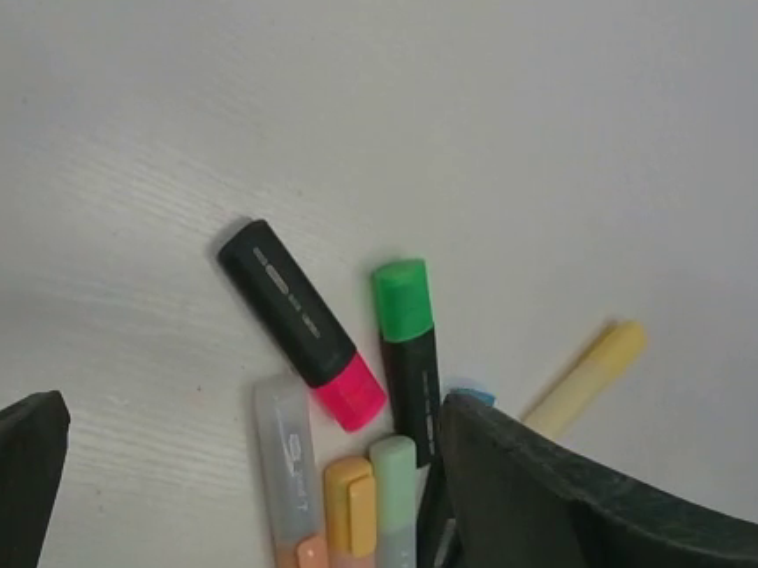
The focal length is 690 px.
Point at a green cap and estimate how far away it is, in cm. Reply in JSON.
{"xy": [401, 298], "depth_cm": 30.4}
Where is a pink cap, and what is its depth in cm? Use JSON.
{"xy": [354, 393], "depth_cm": 29.8}
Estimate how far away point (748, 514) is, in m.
0.606
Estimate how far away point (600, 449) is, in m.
0.447
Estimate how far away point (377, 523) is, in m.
0.332
